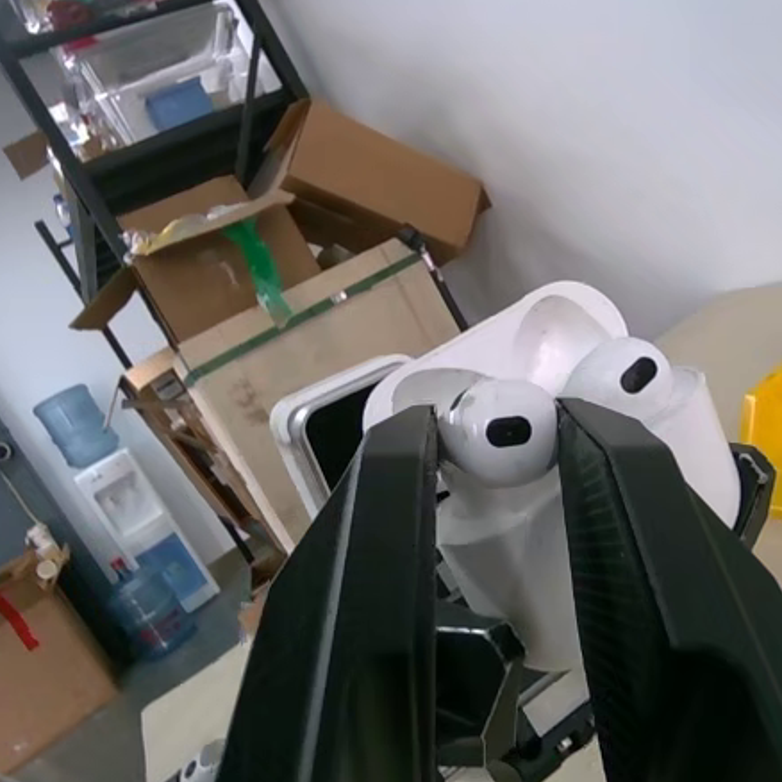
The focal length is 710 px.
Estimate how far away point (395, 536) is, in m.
0.067
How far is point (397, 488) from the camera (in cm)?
7.4
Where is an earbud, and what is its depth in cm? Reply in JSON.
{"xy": [499, 427], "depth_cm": 9.6}
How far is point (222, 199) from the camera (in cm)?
125.7
